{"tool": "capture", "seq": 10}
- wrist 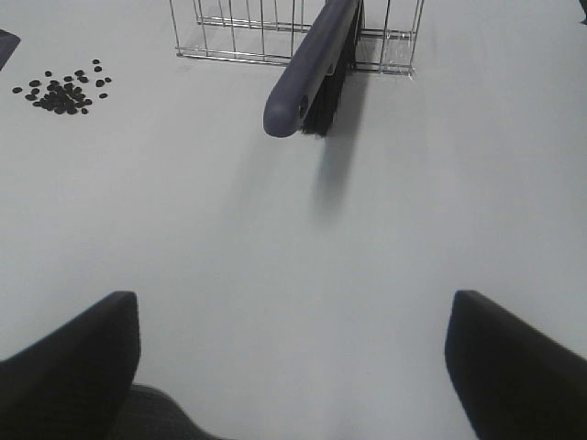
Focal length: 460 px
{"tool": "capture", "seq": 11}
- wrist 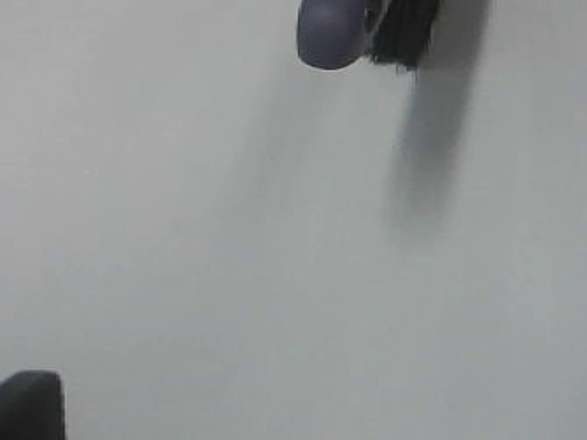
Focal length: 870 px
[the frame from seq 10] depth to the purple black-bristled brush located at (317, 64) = 366 mm
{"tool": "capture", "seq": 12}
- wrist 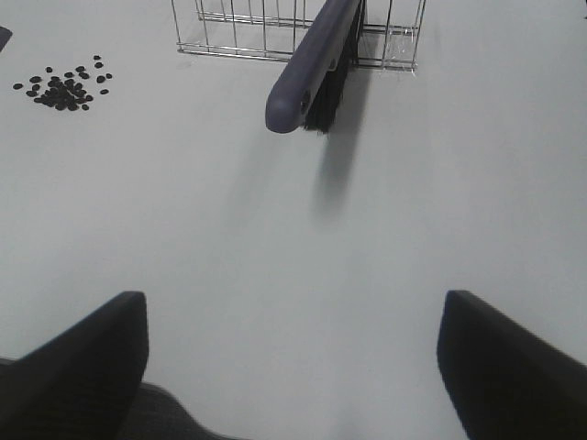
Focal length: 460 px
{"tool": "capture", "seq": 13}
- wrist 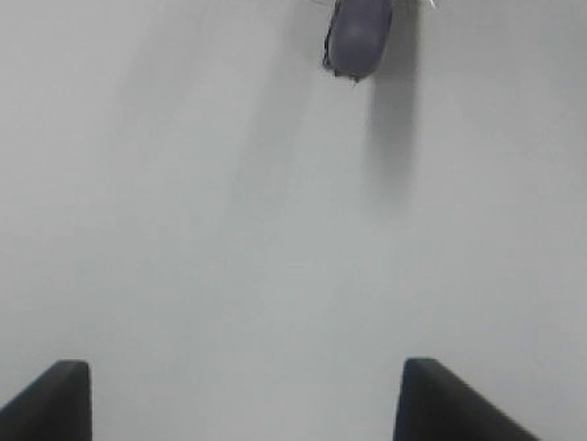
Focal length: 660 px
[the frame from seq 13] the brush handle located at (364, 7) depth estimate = 327 mm
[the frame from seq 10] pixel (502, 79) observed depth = 560 mm
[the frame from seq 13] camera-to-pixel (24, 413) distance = 91 mm
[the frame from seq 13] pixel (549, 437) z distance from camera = 352 mm
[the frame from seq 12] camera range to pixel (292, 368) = 342 mm
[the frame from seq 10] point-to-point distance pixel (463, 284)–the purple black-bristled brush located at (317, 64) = 218 mm
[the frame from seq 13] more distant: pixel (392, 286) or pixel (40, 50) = pixel (40, 50)
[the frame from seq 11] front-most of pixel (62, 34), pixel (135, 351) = pixel (135, 351)
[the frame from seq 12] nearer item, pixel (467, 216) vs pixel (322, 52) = pixel (322, 52)
